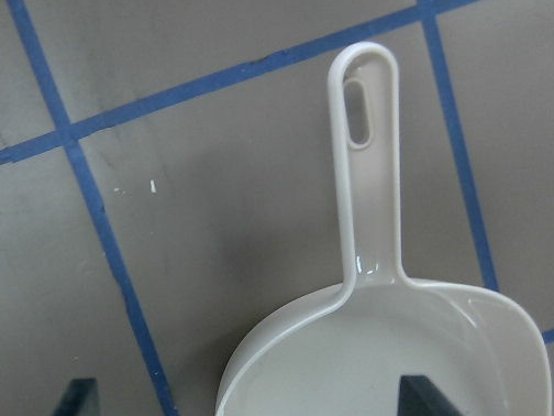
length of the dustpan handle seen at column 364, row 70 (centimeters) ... 12.8
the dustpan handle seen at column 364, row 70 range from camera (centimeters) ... 24.4
